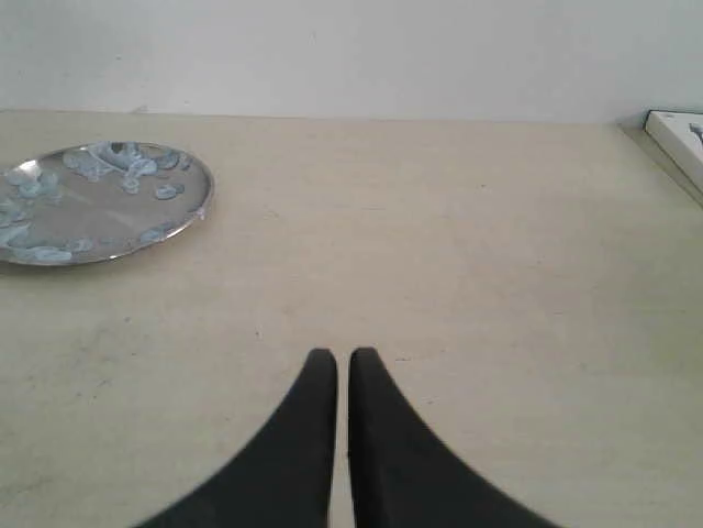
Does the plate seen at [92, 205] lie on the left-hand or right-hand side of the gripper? left
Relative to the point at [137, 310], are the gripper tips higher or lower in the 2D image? lower
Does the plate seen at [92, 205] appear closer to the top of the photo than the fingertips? yes
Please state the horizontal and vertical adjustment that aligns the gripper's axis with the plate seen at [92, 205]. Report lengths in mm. left by 221 and down by 67
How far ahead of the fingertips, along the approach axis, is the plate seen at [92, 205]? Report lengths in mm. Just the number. 361
